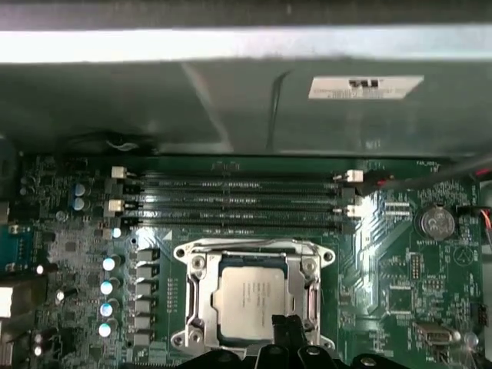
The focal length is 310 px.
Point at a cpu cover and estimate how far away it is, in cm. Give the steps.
Pixel: (201, 297)
Edge pixels: (186, 296), (319, 298)
Size in the image = √((319 - 186)² + (298 - 296)²) = 133 px
Actual size ≈ 8.2 cm
Depth = focal length · actual size / size in the image = 310 · 8.2 / 133 = 19.1 cm
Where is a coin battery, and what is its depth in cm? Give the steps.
Pixel: (436, 222)
Edge pixels: (420, 223), (455, 223)
Size in the image = 455 - 420 = 35 px
Actual size ≈ 2.1 cm
Depth = focal length · actual size / size in the image = 310 · 2.1 / 35 = 18.6 cm
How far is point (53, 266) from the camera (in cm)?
19.7
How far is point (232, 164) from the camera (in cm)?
19.9
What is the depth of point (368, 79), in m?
0.084
